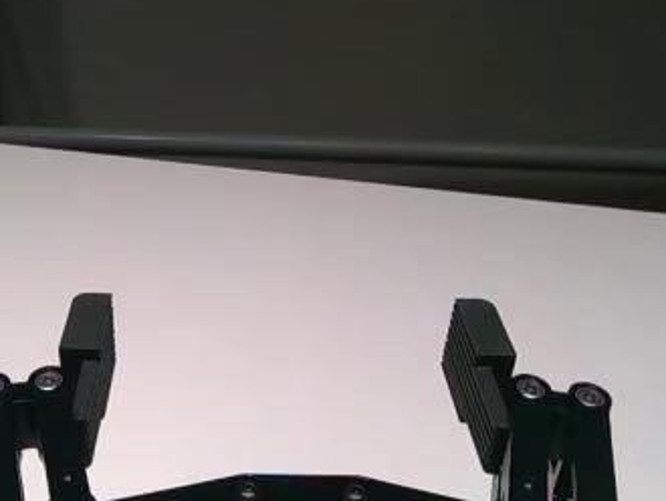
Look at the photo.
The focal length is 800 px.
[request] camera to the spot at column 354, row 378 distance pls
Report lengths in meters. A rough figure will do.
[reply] Roughly 0.32 m.
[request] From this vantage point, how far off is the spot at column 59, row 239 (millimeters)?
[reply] Roughly 394 mm.
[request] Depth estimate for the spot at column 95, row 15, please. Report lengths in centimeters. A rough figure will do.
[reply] Roughly 88 cm.
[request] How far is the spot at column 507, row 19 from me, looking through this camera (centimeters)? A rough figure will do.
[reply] Roughly 89 cm.
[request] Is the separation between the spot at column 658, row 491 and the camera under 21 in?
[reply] Yes.
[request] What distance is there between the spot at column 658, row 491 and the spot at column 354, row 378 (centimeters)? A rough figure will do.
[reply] Roughly 11 cm.
